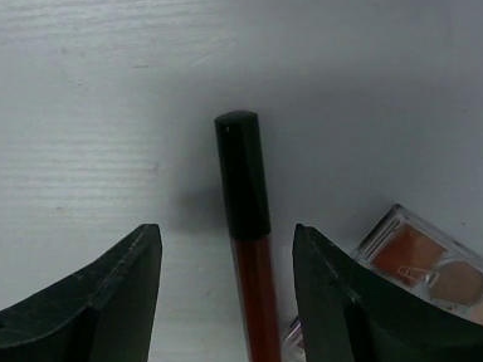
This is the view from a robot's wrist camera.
If this photo were rotated 180 degrees, would the palette at <449, 280> end up to the right or left of the red tube at <250, 243>? left
If the image were mirrored left-to-right, which side would the palette at <449, 280> be on relative to the red tube at <250, 243>, left or right? left
